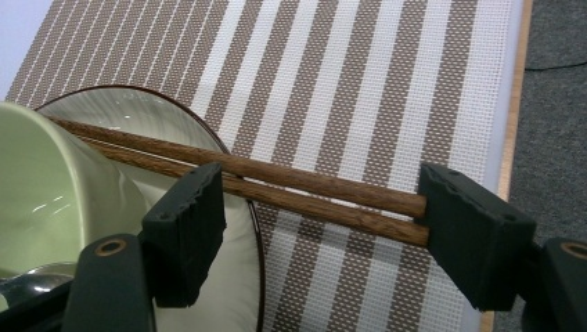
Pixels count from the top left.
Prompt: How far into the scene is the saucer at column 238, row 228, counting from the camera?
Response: 5.0 in

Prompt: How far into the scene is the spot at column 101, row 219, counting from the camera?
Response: 3.3 in

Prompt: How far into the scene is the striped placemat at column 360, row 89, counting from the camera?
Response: 5.9 in

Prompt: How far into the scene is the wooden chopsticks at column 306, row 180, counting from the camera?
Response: 4.4 in

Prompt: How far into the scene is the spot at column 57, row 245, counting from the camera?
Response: 5.9 in

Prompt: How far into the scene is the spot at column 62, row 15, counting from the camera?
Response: 8.7 in

